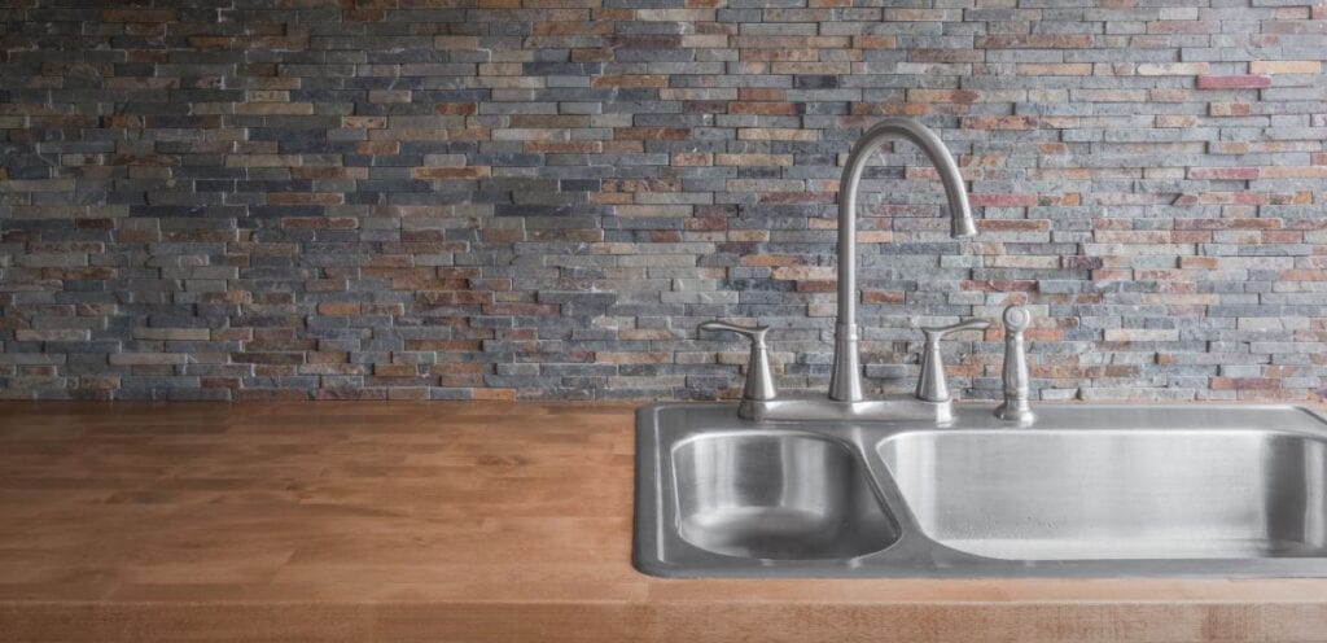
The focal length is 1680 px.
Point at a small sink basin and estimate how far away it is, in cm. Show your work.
Position in the image: (778, 495)
Edges: (674, 480), (892, 523)
Size in pixels = √((892 − 674)² + (523 − 480)²) = 222 px
Physical size ≈ 24.5 cm
Depth = focal length × physical size ÷ size in pixels = 1680 × 24.5 ÷ 222 = 185.4 cm
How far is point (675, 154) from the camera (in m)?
1.97
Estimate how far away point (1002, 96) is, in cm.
195.8
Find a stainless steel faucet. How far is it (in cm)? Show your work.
Position in the image: (846, 320)
Edges: (831, 419), (924, 126)
Size in pixels = √((924 − 831)² + (419 − 126)²) = 307 px
Physical size ≈ 34.4 cm
Depth = focal length × physical size ÷ size in pixels = 1680 × 34.4 ÷ 307 = 188.2 cm
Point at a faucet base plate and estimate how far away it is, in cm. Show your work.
Position in the image: (846, 410)
Edges: (738, 410), (953, 410)
Size in pixels = 953 − 738 = 215 px
Physical size ≈ 24.2 cm
Depth = focal length × physical size ÷ size in pixels = 1680 × 24.2 ÷ 215 = 189.1 cm
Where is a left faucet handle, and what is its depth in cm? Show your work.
Position in the image: (756, 362)
Edges: (726, 322), (773, 398)
Size in pixels = √((773 − 726)² + (398 − 322)²) = 89 px
Physical size ≈ 10.2 cm
Depth = focal length × physical size ÷ size in pixels = 1680 × 10.2 ÷ 89 = 192.5 cm
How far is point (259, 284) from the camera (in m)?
1.99
